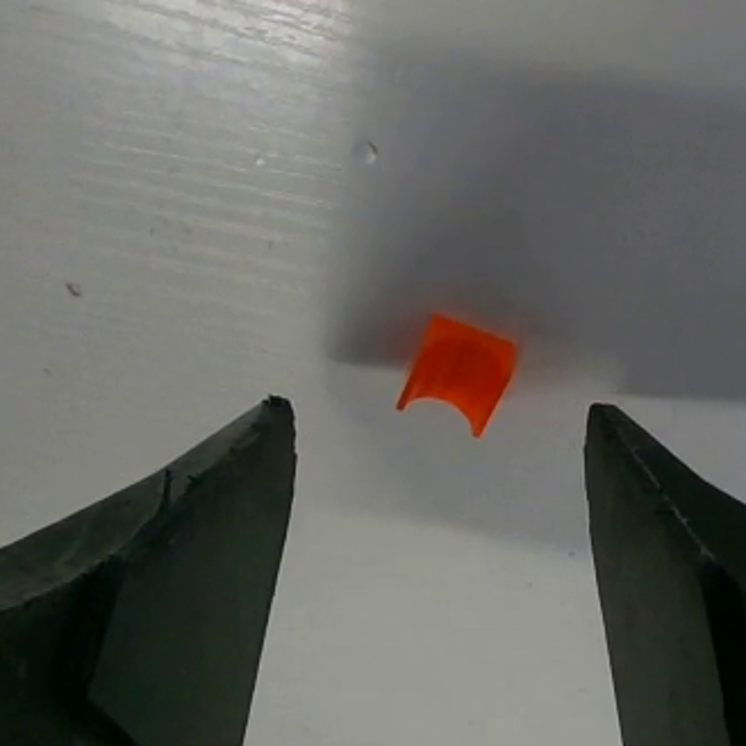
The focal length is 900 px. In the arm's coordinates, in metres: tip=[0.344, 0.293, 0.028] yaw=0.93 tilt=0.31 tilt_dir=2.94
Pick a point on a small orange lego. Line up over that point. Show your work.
Small orange lego: at (462, 365)
Where the gripper would land: (447, 386)
Gap right in the picture ~ 0.003 m
Gap up in the picture ~ 0.003 m
Picture right, in the arm's axes = (cos(yaw), sin(yaw)) = (cos(0.93), sin(0.93)) = (0.598, 0.802)
Picture up, in the arm's axes = (-sin(yaw), cos(yaw)) = (-0.802, 0.598)
Move = gap right * picture right + gap up * picture up = 0.003 * (0.598, 0.802) + 0.003 * (-0.802, 0.598) = (-0.001, 0.004) m
New position = tip + move = (0.344, 0.293) + (-0.001, 0.004) = (0.343, 0.297) m
Distance to move = sqrt((-0.001)**2 + 0.004**2) = 0.004 m
Lined up already (within 0.02 m)? 0.004 < 0.02, so yes
